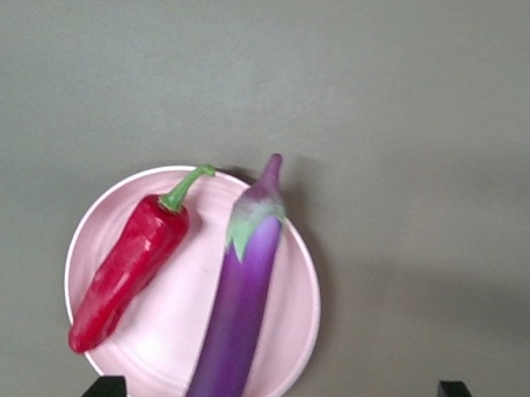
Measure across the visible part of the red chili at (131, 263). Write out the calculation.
Actual size ≈ 16.4 cm
Endpoints: (74, 349), (194, 169)
Apparent size = √((194 - 74)² + (349 - 169)²) = 216 px
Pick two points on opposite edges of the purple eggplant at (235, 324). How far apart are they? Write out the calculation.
Actual size ≈ 3.3 cm
Endpoints: (211, 317), (259, 332)
Apparent size = √((259 - 211)² + (332 - 317)²) = 50 px
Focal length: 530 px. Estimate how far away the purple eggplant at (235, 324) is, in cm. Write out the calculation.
Distance = focal length · actual size / apparent size = 530 · 3.3 / 50 = 35.0 cm
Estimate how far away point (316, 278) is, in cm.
39.8
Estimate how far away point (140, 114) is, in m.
0.399
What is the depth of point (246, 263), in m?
0.334
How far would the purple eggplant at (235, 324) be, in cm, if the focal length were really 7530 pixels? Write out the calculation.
Distance = focal length · actual size / apparent size = 7530 · 3.3 / 50 = 497.0 cm
